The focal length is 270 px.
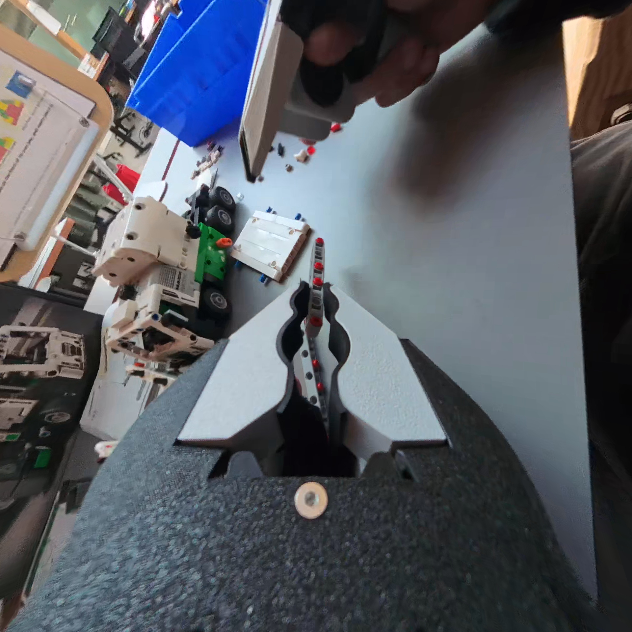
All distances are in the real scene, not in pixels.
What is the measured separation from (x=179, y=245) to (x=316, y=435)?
195 millimetres

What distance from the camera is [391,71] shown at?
6.79 inches

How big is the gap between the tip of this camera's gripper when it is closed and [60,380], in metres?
0.43

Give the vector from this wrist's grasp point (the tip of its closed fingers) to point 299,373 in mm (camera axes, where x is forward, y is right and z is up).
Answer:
(39, -12, -56)

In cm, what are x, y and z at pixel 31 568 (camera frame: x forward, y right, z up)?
(32.8, -35.3, -31.3)

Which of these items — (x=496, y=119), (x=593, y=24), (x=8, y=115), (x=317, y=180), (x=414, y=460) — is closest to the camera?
(x=414, y=460)

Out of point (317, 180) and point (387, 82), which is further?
point (317, 180)

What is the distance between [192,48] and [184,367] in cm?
37.7

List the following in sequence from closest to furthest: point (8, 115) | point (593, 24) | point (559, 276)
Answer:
point (559, 276)
point (8, 115)
point (593, 24)

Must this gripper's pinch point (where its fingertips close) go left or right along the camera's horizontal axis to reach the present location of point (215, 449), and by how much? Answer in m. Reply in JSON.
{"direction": "left", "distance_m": 0.024}

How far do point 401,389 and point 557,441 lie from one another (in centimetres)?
8.4

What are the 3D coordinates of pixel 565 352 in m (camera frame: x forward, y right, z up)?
(0.115, 0.108, -0.016)

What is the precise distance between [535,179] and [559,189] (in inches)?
0.52

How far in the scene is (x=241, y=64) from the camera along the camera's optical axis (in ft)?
1.09

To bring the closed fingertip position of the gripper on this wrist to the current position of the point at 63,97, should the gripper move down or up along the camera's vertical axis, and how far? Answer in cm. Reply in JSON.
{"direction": "up", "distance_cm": 30.6}

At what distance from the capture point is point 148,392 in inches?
11.45

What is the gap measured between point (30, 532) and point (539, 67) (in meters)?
0.67

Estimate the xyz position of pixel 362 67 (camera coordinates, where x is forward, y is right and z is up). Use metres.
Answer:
(0.152, 0.027, 0.142)

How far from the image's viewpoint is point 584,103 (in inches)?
24.24

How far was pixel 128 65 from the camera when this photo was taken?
353.9cm

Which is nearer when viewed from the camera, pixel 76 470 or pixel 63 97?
pixel 76 470

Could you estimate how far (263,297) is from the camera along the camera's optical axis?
243 mm

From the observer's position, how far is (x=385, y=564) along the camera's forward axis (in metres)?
0.04

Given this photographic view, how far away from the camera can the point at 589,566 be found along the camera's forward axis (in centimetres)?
9.3

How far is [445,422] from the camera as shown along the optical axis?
6.8 centimetres

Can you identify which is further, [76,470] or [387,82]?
[76,470]

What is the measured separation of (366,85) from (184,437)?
0.23 m
